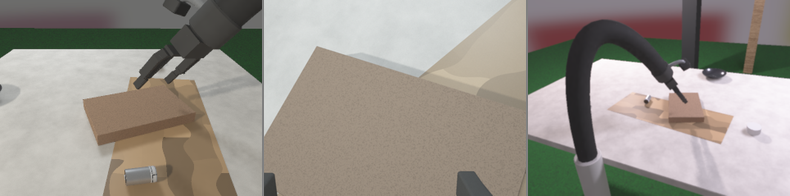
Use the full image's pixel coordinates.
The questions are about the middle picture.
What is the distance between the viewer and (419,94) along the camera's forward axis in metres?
0.220

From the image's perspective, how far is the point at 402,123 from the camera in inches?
8.41

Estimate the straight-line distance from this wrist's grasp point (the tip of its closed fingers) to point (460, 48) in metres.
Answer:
0.180

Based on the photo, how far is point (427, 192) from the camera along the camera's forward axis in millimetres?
190

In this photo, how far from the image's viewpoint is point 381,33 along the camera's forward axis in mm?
287

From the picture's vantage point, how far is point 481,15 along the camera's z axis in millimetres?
268

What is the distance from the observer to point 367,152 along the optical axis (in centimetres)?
21.1

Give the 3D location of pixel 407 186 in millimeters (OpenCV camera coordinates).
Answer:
(10, 72, 194)

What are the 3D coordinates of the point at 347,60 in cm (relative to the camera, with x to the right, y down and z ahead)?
(-5.0, -4.0, 25.0)

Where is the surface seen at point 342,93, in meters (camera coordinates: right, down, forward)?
(-0.052, -0.004, 0.237)

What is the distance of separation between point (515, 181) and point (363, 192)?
0.386 feet

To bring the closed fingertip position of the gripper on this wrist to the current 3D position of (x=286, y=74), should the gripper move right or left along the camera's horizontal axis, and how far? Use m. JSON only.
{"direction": "left", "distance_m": 0.120}

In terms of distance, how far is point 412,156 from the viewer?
0.662ft

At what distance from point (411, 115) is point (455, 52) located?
0.301ft

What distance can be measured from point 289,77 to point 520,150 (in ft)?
0.847

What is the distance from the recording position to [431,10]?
28.4cm

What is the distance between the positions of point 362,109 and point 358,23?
0.426 ft

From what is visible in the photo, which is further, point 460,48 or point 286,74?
point 286,74

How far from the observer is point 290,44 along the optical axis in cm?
31.2

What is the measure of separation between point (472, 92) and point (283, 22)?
27.1 centimetres
